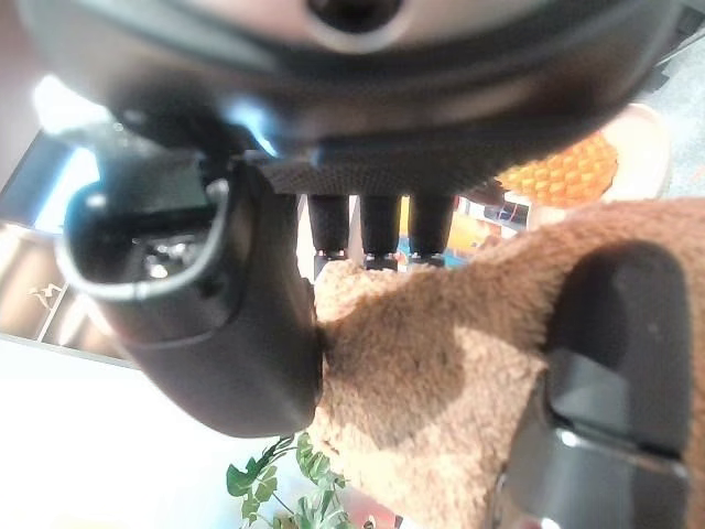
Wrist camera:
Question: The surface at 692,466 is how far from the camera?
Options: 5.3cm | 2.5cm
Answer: 5.3cm

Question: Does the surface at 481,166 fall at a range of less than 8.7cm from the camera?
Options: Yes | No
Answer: Yes

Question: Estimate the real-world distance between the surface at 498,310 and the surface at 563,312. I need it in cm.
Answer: 1.6cm

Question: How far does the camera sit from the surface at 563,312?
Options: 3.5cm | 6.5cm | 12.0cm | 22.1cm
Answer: 6.5cm

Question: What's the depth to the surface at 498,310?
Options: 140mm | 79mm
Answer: 79mm

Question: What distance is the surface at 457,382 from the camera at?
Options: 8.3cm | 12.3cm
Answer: 8.3cm

